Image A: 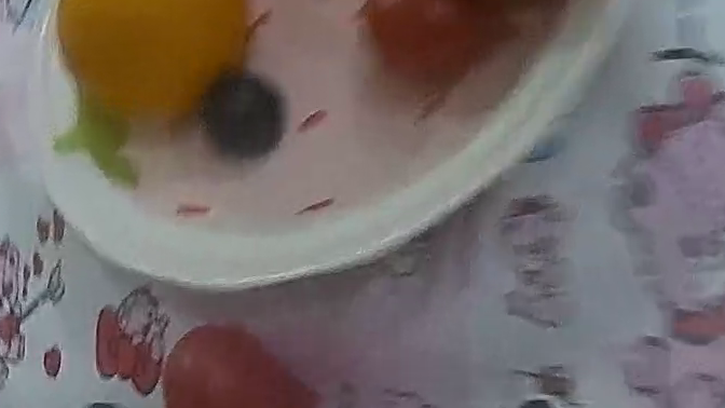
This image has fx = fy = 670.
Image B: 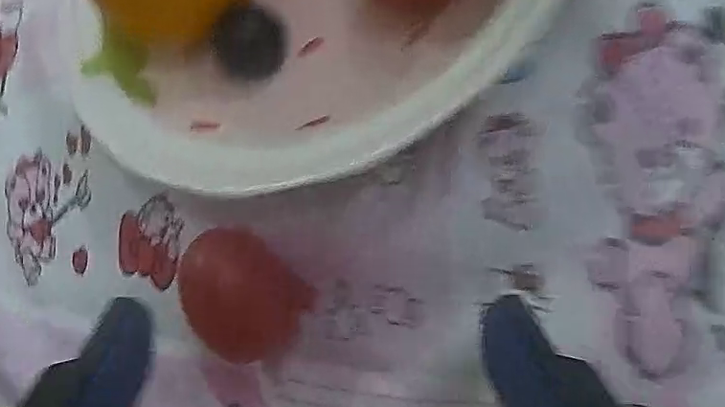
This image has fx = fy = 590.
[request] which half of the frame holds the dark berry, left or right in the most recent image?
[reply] Left
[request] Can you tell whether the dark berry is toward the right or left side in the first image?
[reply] Left
